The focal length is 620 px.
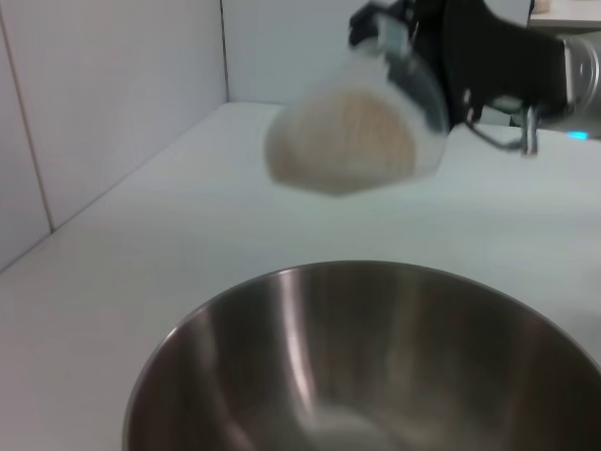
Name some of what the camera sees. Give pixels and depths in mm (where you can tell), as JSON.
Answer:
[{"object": "tilted cup", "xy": [348, 142]}, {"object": "bowl", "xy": [387, 376], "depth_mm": 409}]

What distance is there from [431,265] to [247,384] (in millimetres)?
212

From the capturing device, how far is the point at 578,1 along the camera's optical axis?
1.632 m

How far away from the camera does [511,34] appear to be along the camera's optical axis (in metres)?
0.374

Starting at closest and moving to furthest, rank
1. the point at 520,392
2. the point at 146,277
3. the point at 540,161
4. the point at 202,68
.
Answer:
1. the point at 520,392
2. the point at 146,277
3. the point at 540,161
4. the point at 202,68

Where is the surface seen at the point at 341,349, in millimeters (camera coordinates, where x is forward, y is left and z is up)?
(417, -27, -84)

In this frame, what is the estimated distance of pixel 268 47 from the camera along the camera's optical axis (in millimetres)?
842

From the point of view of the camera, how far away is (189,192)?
2.134 feet

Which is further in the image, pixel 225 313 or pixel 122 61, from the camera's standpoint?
pixel 122 61

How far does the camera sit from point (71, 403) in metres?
0.399

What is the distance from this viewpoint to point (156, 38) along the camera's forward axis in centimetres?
69.4

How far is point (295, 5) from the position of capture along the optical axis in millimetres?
804

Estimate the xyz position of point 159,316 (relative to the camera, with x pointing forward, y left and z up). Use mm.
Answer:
(472, 108, -70)

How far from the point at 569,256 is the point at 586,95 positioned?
0.187 metres

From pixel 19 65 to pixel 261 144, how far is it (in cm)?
30.9

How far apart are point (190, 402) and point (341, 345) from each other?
0.376ft

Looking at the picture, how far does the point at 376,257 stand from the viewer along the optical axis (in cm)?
53.6

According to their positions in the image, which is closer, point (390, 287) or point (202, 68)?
point (390, 287)
